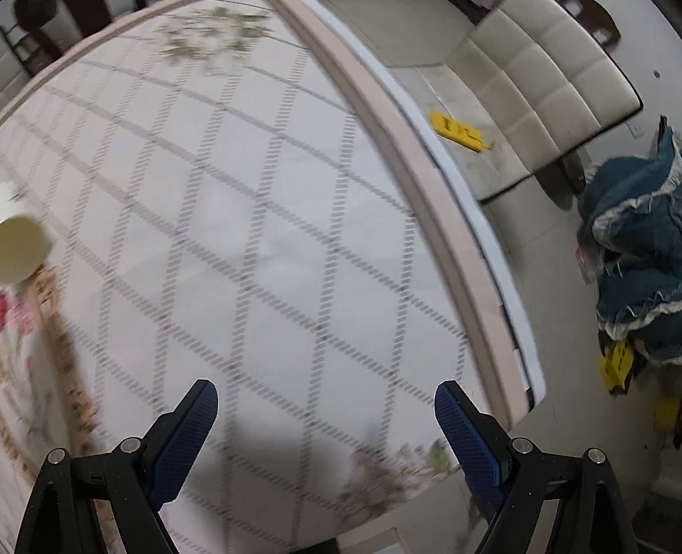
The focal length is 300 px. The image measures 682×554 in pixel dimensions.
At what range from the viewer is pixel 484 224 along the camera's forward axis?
235mm

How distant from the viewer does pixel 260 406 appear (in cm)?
18.3

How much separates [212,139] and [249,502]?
28.8 centimetres

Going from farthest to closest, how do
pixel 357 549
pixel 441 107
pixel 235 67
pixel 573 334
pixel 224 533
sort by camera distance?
pixel 573 334 → pixel 357 549 → pixel 441 107 → pixel 235 67 → pixel 224 533

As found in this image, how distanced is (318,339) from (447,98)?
2.410 feet

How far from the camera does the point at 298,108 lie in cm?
22.4

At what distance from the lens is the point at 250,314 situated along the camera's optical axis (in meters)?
0.19

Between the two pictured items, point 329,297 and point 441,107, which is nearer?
point 329,297

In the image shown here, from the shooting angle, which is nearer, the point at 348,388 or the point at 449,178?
the point at 348,388

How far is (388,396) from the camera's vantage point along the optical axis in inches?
7.85

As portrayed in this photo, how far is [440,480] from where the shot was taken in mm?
195

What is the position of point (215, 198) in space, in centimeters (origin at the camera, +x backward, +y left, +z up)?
(-20.0, 9.1, 6.0)

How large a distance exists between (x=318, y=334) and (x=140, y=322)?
0.431ft

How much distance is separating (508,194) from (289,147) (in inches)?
48.95

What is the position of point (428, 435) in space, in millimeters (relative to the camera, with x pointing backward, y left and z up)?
(-200, -70, -122)

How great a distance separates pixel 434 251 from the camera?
0.733 feet

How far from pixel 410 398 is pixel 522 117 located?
73.3 cm

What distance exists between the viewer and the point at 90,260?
0.17m

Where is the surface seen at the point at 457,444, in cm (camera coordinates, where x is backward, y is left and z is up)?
(-8.4, -4.1, -5.7)

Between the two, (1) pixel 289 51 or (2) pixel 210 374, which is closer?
(2) pixel 210 374

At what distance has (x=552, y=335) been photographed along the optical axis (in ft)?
3.58

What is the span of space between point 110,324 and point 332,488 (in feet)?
0.69

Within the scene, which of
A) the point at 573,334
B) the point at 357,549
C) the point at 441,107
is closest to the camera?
the point at 441,107
